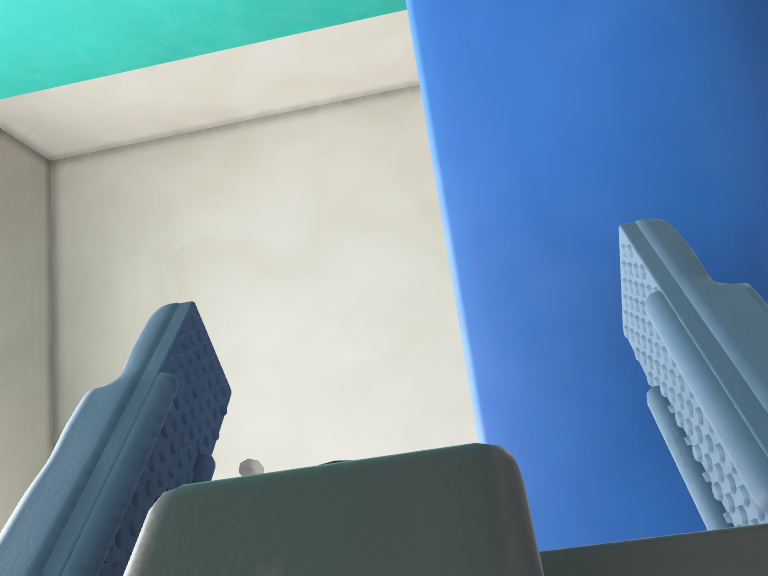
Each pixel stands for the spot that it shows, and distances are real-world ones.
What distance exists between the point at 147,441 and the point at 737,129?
0.555ft

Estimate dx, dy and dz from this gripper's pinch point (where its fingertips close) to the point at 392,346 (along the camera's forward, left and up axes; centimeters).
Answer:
(197.3, -2.1, -17.6)

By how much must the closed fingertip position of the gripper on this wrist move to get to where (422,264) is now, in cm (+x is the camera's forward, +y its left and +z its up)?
(201.9, -11.7, 8.1)

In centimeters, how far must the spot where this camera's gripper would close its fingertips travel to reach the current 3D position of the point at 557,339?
4.7

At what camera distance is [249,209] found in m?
2.32

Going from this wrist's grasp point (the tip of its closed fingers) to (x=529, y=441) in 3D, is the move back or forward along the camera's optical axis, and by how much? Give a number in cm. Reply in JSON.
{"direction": "forward", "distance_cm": 1.9}

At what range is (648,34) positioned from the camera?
19.8 cm

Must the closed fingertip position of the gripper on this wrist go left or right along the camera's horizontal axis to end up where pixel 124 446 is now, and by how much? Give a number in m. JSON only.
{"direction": "left", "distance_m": 0.050}

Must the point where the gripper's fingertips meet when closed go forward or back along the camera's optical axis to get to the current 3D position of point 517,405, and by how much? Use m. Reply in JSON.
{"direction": "forward", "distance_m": 0.022}

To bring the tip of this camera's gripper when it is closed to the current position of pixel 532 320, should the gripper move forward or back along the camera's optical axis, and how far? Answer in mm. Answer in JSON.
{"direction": "forward", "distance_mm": 26}

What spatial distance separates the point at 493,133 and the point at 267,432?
6.674 feet

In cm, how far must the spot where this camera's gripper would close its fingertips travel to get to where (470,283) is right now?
3.7

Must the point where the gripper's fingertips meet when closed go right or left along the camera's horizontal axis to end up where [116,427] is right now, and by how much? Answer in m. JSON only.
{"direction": "left", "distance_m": 0.053}

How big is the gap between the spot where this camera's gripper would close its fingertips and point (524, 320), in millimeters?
42

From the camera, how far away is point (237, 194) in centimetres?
233.9

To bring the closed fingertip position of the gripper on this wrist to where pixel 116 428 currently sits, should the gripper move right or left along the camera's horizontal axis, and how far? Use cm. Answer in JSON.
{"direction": "left", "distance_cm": 5.3}

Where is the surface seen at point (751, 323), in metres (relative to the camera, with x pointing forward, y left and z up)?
(0.108, -0.058, -0.006)

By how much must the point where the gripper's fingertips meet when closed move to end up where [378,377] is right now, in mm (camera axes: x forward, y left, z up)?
(1958, 23, -271)

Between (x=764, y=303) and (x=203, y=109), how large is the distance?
236.2 centimetres

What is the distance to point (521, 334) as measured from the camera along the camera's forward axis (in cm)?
18.4
